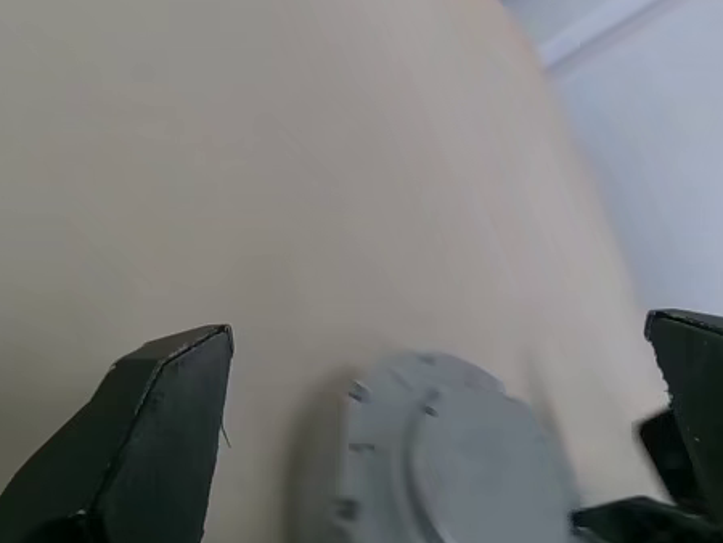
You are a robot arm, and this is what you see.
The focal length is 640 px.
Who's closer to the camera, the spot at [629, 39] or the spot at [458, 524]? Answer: spot at [458, 524]
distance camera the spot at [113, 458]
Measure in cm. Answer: 6.4
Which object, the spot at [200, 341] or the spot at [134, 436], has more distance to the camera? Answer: spot at [200, 341]
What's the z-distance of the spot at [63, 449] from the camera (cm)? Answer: 6.5
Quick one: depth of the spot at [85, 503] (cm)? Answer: 5.9
